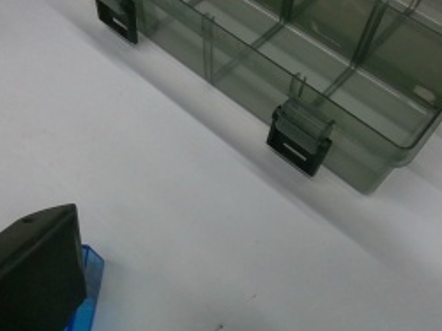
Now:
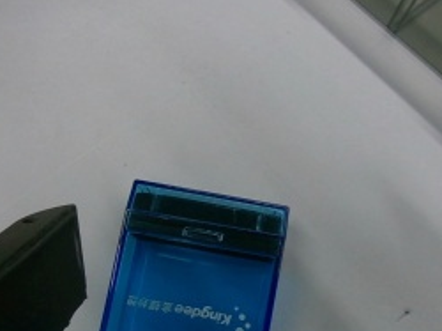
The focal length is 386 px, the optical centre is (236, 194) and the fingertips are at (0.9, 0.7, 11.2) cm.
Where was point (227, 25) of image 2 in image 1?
[66, 93]
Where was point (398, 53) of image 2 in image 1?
[217, 100]
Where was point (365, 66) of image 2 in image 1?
[189, 114]
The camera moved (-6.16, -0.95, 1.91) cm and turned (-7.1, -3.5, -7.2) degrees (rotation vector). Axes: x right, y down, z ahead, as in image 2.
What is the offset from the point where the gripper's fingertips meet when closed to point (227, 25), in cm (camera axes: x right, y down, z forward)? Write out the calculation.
In image 1: (66, 93)
Lens distortion: small
Corrected for the turn = (66, 93) rotated by (7.1, 3.5, 7.2) degrees = (104, 23)
Parallax in x = 104 - 227 = -123 px
Pixels from centre = 104 - 236 = -132 px
Depth = (focal length * move right - pixels from centre * move ahead) / parallax = (386 * (-6.16) - (-132) * 1.91) / (-123) = (-2377.76 - (-252.12)) / (-123) = -2125.64 / (-123) = 17.3 cm
Right of the camera = (x - centre x) * depth / focal length = (227 - 236) * 17.3 / 386 = -0.4 cm
Down from the camera = (y - centre y) * depth / focal length = (25 - 194) * 17.3 / 386 = -7.6 cm
From the fingertips = (right, down, depth) - fingertips = (-0.4, -7.6, 17.3) - (0.9, 0.7, 11.2) = (-1.3, -8.3, 6.1) cm
If I closed now, would that point be between the fingertips? no
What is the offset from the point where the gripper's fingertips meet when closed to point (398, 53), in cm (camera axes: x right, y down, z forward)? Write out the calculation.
In image 1: (217, 100)
Lens distortion: small
Corrected for the turn = (217, 100) rotated by (7.1, 3.5, 7.2) degrees = (256, 47)
Parallax in x = 256 - 398 = -142 px
Pixels from centre = 256 - 236 = 20 px
Depth = (focal length * move right - pixels from centre * move ahead) / parallax = (386 * (-6.16) - 20 * 1.91) / (-142) = (-2377.76 - 38.2) / (-142) = -2415.96 / (-142) = 17.0 cm
Right of the camera = (x - centre x) * depth / focal length = (398 - 236) * 17.0 / 386 = 7.1 cm
Down from the camera = (y - centre y) * depth / focal length = (53 - 194) * 17.0 / 386 = -6.2 cm
From the fingertips = (right, down, depth) - fingertips = (7.1, -6.2, 17.0) - (0.9, 0.7, 11.2) = (6.2, -6.9, 5.8) cm
If I closed now, would that point be between the fingertips? no
